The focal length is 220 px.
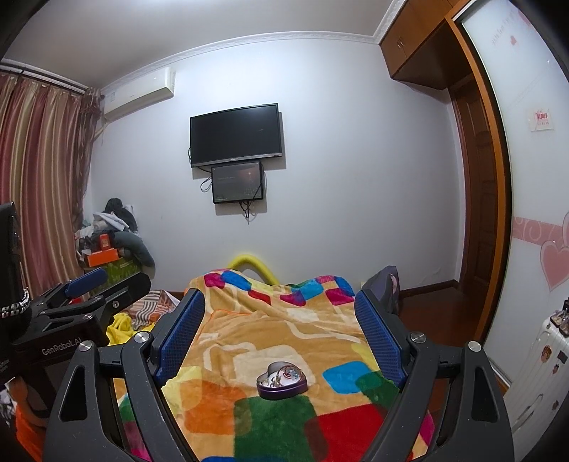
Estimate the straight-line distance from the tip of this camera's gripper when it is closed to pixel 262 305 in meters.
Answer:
0.747

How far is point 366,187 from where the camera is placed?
163.1cm

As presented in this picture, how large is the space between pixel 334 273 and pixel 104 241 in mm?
1905

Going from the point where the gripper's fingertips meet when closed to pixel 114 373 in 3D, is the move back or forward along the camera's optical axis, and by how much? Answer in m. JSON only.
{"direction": "back", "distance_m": 0.062}

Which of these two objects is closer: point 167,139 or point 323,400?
point 323,400

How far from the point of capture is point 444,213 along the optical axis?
63.88 inches

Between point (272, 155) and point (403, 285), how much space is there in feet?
5.301

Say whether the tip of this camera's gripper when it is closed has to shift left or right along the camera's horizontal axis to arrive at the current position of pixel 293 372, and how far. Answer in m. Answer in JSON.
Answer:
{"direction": "right", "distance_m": 0.034}

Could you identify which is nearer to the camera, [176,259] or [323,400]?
[323,400]

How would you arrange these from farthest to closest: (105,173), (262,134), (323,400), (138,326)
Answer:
(105,173) → (262,134) → (138,326) → (323,400)

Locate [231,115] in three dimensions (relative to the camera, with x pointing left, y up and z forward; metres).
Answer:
(0.358, 0.938, 1.521)

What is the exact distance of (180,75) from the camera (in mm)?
1529

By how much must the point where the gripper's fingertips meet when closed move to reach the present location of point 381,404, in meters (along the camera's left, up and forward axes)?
(-0.194, -0.279, 0.154)

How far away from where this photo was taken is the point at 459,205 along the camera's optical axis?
1593 millimetres

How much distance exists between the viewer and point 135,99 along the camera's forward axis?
4.813 feet

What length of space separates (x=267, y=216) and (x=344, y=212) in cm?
60.6

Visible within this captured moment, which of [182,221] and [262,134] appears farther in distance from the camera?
[182,221]

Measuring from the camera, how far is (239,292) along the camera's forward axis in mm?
884

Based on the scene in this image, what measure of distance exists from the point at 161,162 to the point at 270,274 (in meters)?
1.356

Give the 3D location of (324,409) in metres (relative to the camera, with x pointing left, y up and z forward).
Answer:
(-0.086, -0.318, 0.299)

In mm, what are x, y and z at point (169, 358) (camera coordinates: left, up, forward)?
(50, -58, 83)

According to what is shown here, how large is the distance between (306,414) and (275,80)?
6.668ft

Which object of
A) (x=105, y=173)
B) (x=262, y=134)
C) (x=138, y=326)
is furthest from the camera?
(x=105, y=173)

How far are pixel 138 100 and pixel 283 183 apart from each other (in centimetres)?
164.4

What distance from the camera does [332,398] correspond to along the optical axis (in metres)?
0.324

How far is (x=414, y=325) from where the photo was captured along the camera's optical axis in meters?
1.335

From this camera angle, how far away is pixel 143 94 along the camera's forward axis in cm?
145.2
